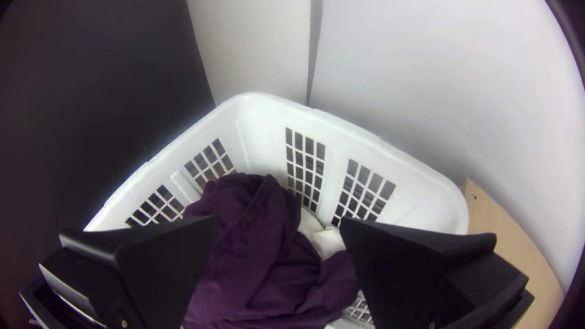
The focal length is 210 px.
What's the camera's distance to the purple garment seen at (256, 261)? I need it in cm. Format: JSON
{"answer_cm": 27.1}

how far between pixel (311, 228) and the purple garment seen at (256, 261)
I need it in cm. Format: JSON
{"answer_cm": 18.6}

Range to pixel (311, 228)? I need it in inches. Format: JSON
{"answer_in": 16.8}

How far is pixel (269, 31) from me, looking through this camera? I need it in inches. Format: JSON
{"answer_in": 19.0}

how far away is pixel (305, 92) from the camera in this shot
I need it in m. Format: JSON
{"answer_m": 0.547}

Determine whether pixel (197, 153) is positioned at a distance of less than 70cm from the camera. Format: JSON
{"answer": true}

